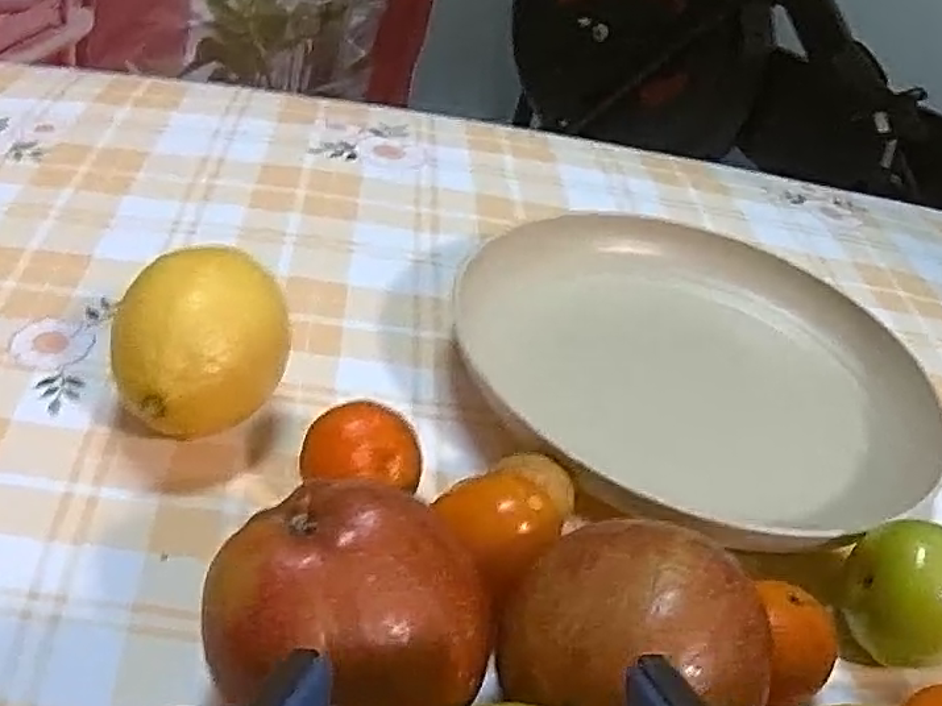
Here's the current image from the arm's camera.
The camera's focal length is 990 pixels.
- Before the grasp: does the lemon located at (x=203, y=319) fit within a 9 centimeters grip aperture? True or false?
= true
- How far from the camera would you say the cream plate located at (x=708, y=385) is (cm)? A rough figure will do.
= 38
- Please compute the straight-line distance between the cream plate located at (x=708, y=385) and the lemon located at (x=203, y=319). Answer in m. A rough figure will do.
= 0.20
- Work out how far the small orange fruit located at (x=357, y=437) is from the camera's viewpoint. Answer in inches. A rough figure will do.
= 11
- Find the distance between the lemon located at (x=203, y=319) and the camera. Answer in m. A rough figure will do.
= 0.28
